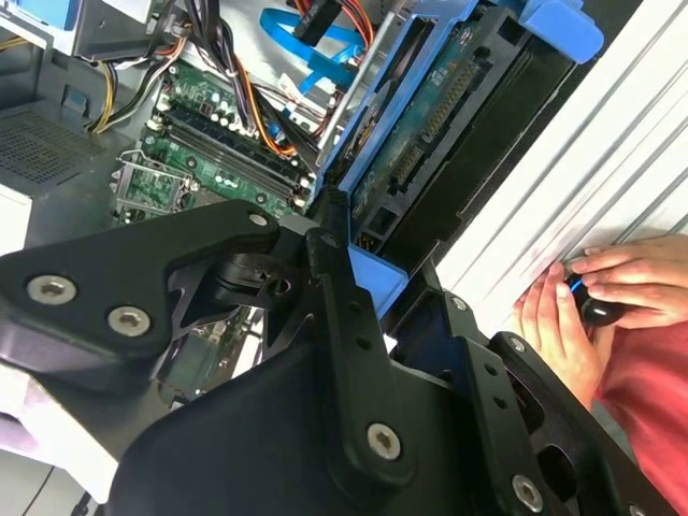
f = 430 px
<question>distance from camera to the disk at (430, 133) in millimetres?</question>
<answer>about 115 mm</answer>
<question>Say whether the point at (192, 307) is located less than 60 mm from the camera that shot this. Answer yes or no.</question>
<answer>no</answer>
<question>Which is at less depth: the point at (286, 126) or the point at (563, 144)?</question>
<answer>the point at (286, 126)</answer>
